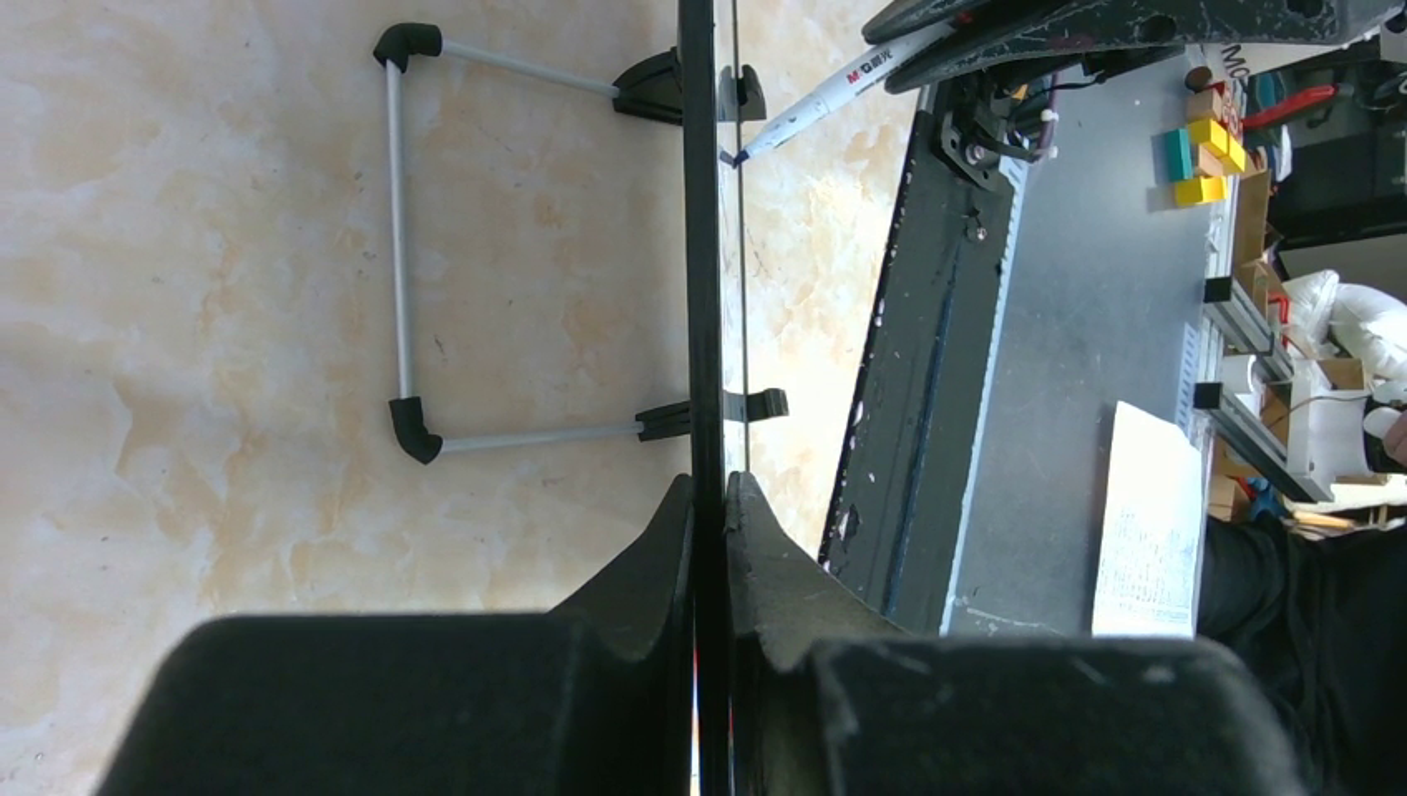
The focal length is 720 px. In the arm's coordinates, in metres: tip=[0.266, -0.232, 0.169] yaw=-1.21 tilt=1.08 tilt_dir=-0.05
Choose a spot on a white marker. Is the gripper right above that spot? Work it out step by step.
White marker: at (866, 70)
Going straight down, the gripper lands at: (470, 472)
Error right in the picture ≈ 0.075 m
Error up in the picture ≈ 0.127 m
Picture right, in the arm's axes = (cos(yaw), sin(yaw)) = (cos(-1.21), sin(-1.21)) = (0.353, -0.936)
Picture up, in the arm's axes = (-sin(yaw), cos(yaw)) = (0.936, 0.353)
Move = error right · picture right + error up · picture up = 0.075 · (0.353, -0.936) + 0.127 · (0.936, 0.353) = (0.145, -0.025) m
New position = tip + move = (0.266, -0.232) + (0.145, -0.025) = (0.411, -0.257) m
Distance to move = √(0.145² + (-0.025)²) = 0.147 m
Lined up (within 0.02 m)? 0.147 ≥ 0.02, so no
